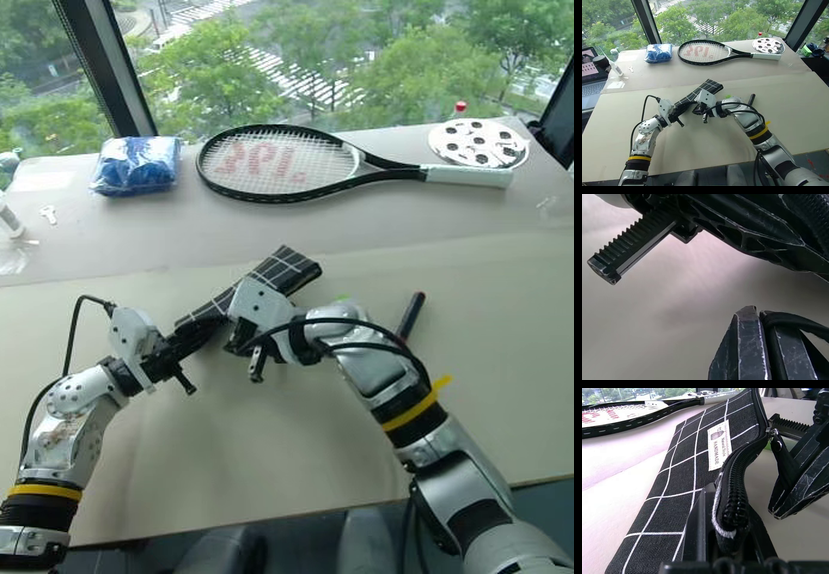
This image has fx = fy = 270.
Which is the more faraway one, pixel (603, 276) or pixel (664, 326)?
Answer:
Pixel (664, 326)
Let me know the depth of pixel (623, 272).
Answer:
Around 121 mm
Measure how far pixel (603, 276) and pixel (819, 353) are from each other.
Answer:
Around 92 mm
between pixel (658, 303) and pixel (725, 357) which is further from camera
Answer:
Pixel (658, 303)
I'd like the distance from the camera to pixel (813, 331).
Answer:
Around 72 mm
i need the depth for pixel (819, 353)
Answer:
Around 65 mm
